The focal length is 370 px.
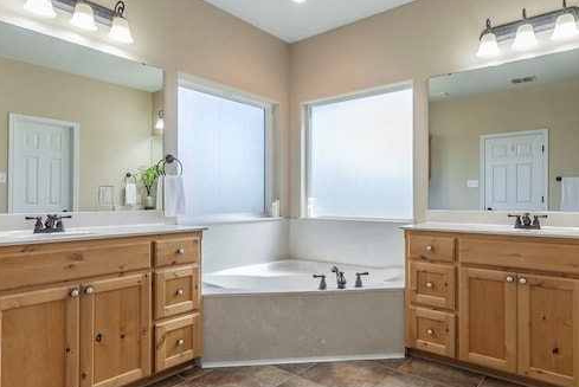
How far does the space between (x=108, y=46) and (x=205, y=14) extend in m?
0.93

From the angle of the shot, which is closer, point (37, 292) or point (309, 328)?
point (37, 292)

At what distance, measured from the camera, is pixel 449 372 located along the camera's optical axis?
2.31 meters

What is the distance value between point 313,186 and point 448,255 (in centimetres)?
169

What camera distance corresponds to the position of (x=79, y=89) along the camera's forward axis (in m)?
2.37

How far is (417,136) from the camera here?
3.01 metres

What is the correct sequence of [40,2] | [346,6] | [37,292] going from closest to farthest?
[37,292] < [40,2] < [346,6]

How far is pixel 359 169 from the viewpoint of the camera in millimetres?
3494

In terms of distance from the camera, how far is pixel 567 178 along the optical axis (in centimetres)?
236

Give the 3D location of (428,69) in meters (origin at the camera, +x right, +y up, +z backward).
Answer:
(1.11, 0.99, -2.95)

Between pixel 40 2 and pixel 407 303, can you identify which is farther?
pixel 407 303

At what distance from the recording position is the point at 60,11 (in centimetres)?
226

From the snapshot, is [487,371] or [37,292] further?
[487,371]

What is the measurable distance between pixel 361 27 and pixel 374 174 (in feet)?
4.35

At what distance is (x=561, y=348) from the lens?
1963 mm

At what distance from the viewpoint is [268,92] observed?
365 centimetres

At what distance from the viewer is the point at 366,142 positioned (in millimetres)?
3456

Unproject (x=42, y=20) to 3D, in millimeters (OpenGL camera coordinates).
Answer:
(-1433, 1003, -2201)

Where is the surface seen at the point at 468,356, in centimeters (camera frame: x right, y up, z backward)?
(110, -100, -226)

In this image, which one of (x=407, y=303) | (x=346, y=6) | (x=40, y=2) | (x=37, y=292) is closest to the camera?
(x=37, y=292)

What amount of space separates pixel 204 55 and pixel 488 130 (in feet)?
7.50

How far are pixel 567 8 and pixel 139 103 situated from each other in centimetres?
291

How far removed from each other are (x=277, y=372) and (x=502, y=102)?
2.40m
